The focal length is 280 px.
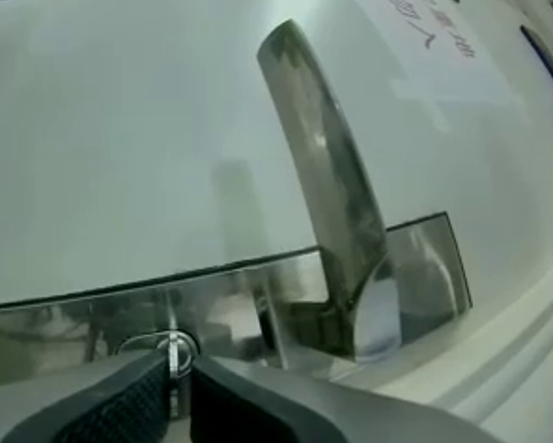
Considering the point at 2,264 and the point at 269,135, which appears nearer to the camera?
the point at 2,264

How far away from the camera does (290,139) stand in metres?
0.11

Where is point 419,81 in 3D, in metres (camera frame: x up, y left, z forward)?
(0.126, -0.138, 0.248)

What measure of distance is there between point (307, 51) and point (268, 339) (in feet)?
0.43

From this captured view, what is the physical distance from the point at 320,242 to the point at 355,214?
17 mm

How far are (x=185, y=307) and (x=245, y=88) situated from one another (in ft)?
0.47

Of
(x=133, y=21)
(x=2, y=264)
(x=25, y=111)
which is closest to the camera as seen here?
(x=2, y=264)

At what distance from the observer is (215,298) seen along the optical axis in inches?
5.21

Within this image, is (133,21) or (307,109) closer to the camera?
(307,109)

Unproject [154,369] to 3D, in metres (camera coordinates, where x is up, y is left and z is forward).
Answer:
(-0.054, 0.041, 0.087)

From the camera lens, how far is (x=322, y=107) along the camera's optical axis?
0.334 feet

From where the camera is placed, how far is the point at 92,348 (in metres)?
0.10

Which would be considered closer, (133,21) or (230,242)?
(230,242)

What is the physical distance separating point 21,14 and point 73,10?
2.02 inches

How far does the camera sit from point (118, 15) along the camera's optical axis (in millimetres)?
167

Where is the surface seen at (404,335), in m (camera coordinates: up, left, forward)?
(-0.065, -0.077, 0.162)

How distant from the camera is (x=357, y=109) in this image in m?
0.21

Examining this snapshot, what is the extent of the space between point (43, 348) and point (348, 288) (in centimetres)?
13.5

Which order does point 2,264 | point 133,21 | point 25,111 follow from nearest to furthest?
point 2,264
point 25,111
point 133,21

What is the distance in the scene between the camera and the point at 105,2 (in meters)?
0.17

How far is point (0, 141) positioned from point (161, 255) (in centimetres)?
12.9

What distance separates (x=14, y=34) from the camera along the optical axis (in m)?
0.13

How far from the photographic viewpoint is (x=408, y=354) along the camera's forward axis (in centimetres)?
16.0
